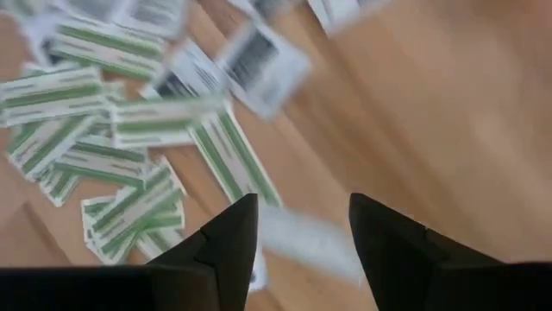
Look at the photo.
How deep is the printed white packet at (x=263, y=65) relative to the fingertips, in the gripper's pointing direction? Answer: About 108 mm, forward only.
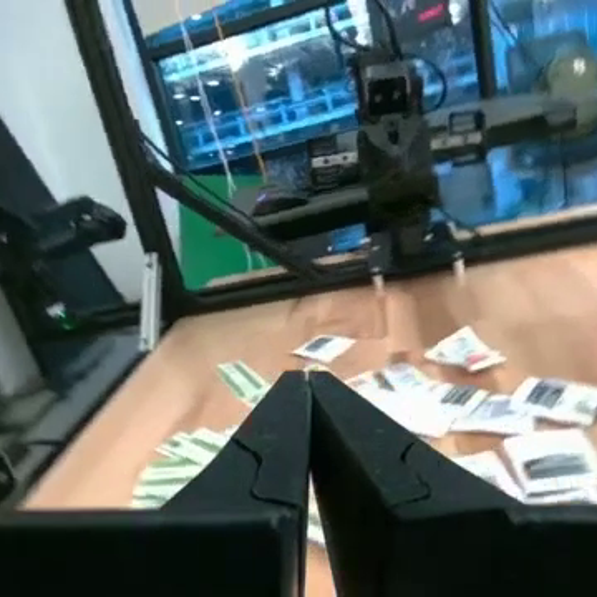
How deep is the packets at (x=521, y=400) relative to the fingertips, in the gripper's pointing direction? Answer: About 260 mm, forward only.
